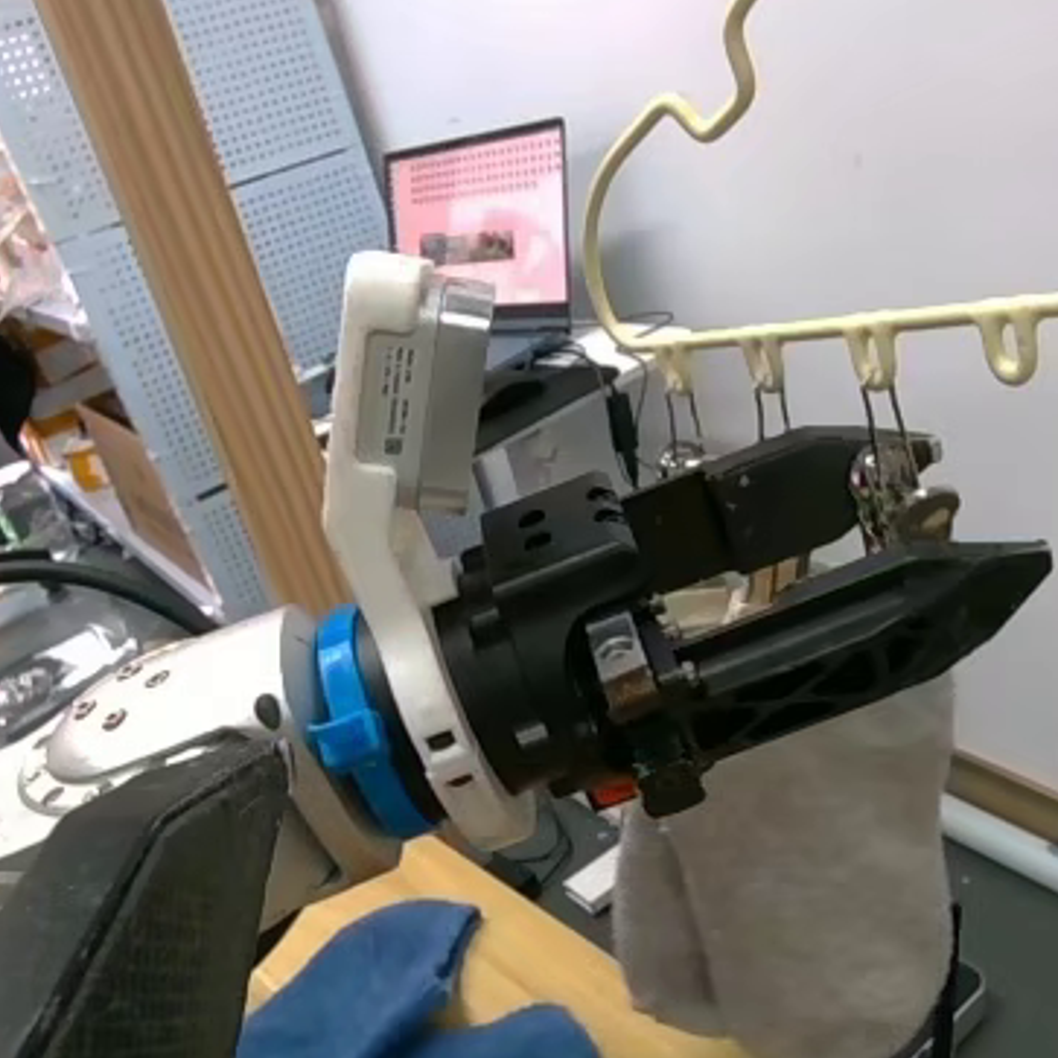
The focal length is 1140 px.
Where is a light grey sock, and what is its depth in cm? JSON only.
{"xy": [808, 855], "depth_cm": 33.2}
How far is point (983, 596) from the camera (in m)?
0.213
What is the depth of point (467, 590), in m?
0.227
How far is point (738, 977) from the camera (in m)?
0.358
